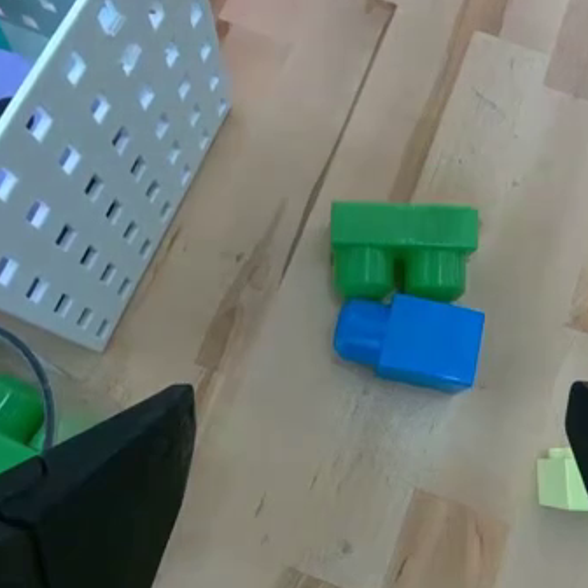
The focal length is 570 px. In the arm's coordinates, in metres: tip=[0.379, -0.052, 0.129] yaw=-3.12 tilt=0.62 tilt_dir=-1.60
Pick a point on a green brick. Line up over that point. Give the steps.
Green brick: at (405, 240)
Spot straight below the gripper: (348, 438)
Offset right in the image ≈ 0.023 m
Offset up in the image ≈ 0.081 m
Image right, in the arm's axes = (cos(yaw), sin(yaw)) = (cos(-3.12), sin(-3.12)) = (-1.000, -0.022)
Image up, in the arm's axes = (-sin(yaw), cos(yaw)) = (0.022, -1.000)
Move = offset right × image right + offset up × image up = 0.023 × (-1.000, -0.022) + 0.081 × (0.022, -1.000) = (-0.021, -0.082) m
Target = tip + move = (0.379, -0.052) + (-0.021, -0.082) = (0.358, -0.134) m
Length of the move = √((-0.021)² + (-0.082)²) = 0.085 m
Lined up before the move (within 0.02 m)? 0.085 ≥ 0.02, so no
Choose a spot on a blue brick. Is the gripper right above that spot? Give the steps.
Blue brick: at (412, 342)
Spot straight below the gripper: (348, 438)
Offset right in the image ≈ 0.025 m
Offset up in the image ≈ 0.036 m
Image right, in the arm's axes = (cos(yaw), sin(yaw)) = (cos(-3.12), sin(-3.12)) = (-1.000, -0.022)
Image up, in the arm's axes = (-sin(yaw), cos(yaw)) = (0.022, -1.000)
Move = offset right × image right + offset up × image up = 0.025 × (-1.000, -0.022) + 0.036 × (0.022, -1.000) = (-0.024, -0.037) m
Target = tip + move = (0.379, -0.052) + (-0.024, -0.037) = (0.355, -0.089) m
Length of the move = √((-0.024)² + (-0.037)²) = 0.044 m
Lined up (within 0.02 m)? 0.044 ≥ 0.02, so no
